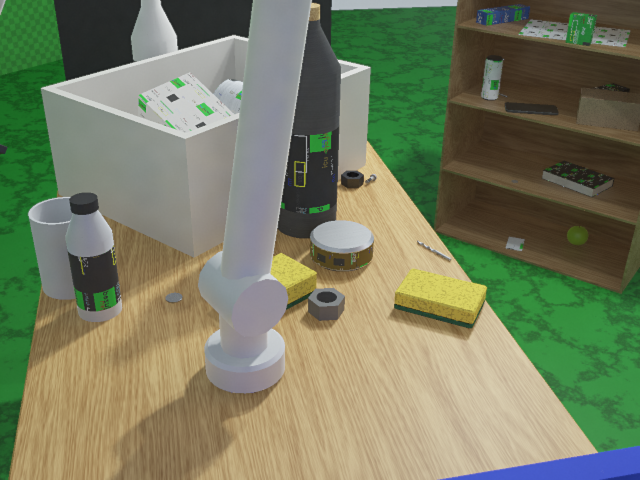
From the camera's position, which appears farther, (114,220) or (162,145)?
(114,220)

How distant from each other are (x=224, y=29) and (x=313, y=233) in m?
0.735

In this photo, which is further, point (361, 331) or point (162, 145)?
point (162, 145)

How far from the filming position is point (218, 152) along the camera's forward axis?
3.227ft

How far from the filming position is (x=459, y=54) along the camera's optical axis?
7.768 ft

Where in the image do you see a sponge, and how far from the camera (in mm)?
(440, 298), 892 mm

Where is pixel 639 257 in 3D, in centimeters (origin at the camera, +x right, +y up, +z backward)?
(101.5, -5.6, -239.9)

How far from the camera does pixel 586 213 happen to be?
2616 millimetres

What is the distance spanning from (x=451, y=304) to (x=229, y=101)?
52.1cm

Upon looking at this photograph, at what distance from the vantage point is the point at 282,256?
0.954m

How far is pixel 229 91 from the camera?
119.9cm

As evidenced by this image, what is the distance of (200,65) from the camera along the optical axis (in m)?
1.303

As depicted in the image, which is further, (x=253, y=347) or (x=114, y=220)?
(x=114, y=220)

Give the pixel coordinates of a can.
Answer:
(341, 245)

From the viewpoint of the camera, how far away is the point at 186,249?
3.331 feet

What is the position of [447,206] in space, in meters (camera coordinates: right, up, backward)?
(0.450, 0.118, -2.663)

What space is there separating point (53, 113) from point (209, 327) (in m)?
0.440

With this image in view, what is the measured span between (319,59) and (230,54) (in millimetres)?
445

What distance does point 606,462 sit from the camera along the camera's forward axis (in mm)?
461
